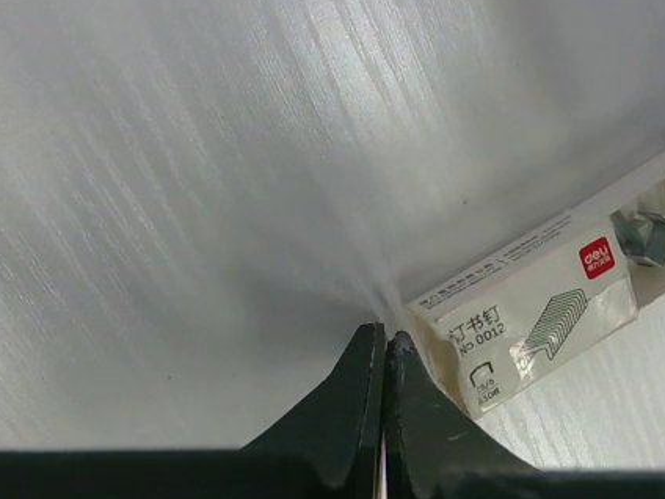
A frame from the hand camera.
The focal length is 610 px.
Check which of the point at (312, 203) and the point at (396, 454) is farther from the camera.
point at (312, 203)

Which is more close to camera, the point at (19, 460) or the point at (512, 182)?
point at (19, 460)

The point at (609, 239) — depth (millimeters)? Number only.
141

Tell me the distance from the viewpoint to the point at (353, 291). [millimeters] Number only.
146

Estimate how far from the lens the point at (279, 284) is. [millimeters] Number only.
140

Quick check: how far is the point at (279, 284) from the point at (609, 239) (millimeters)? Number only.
78

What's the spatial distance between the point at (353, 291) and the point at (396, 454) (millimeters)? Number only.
71

